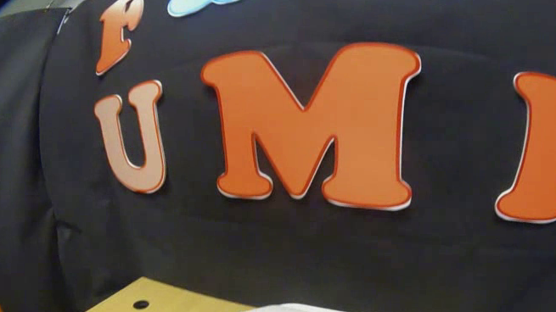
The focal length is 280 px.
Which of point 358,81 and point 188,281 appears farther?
point 188,281

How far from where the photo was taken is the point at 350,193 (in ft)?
1.418

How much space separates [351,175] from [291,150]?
111mm

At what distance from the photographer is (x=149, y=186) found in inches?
24.45

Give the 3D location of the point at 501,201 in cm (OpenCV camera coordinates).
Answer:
(36.4, 5.6, 33.1)

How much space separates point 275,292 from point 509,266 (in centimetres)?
51.8

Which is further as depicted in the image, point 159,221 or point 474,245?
point 159,221

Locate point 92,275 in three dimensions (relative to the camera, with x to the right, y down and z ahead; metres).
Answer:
(-0.649, 0.403, 0.681)

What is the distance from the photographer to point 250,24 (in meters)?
0.443

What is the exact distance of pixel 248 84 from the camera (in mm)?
464

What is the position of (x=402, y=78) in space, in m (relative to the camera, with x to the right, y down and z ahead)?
(0.180, -0.144, 0.367)

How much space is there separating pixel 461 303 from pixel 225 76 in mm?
682

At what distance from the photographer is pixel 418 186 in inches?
15.23

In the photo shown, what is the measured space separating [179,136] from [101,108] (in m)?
0.329

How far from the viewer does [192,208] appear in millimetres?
582

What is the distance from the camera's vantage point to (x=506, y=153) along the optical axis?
0.319 meters

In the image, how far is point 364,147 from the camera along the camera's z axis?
40.9cm

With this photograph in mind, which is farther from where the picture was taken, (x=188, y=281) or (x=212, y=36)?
(x=188, y=281)

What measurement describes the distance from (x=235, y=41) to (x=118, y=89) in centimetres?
36.0

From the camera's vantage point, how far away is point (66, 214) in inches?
26.48

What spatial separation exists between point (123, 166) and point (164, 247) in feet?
0.901
